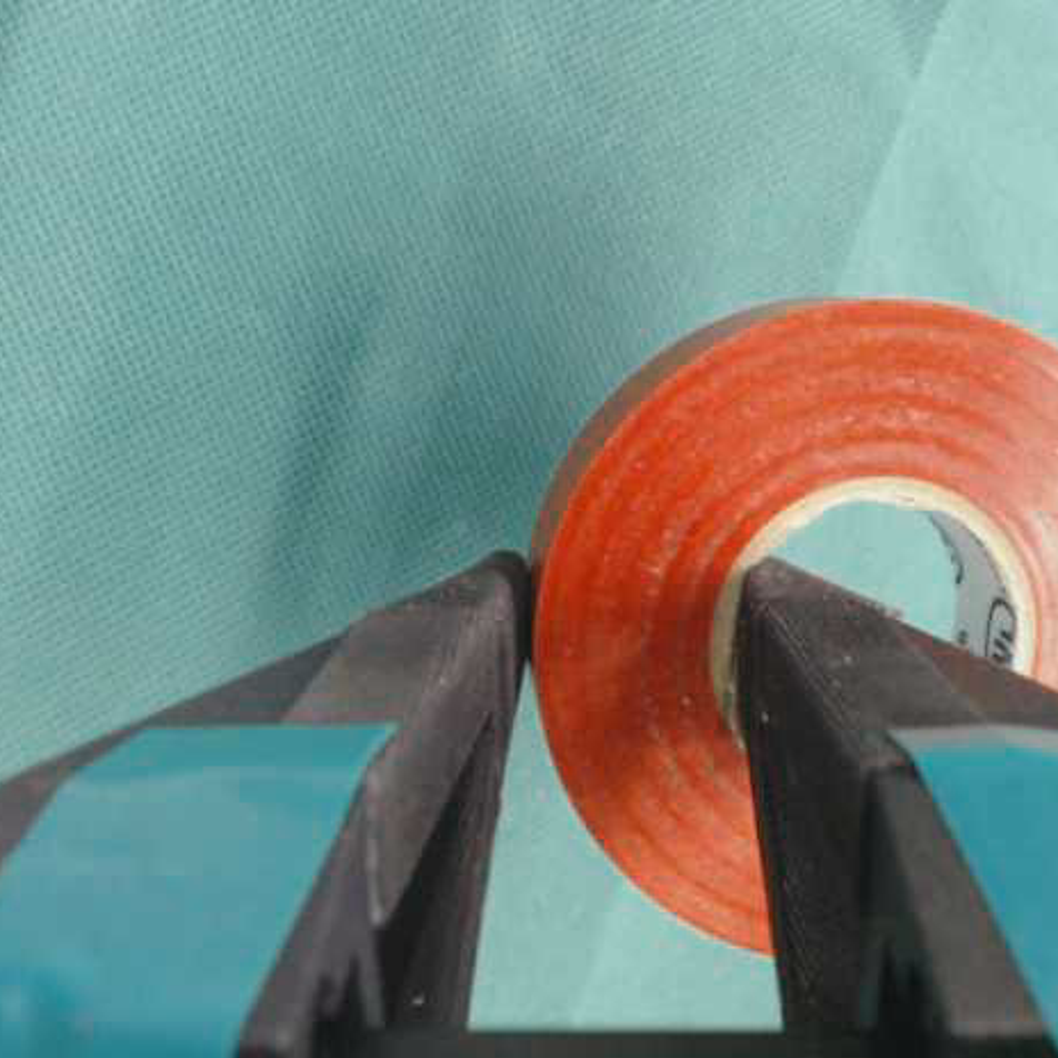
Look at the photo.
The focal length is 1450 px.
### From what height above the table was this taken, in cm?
Approx. 21.5 centimeters.

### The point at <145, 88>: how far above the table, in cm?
Approx. 0.0 centimeters.

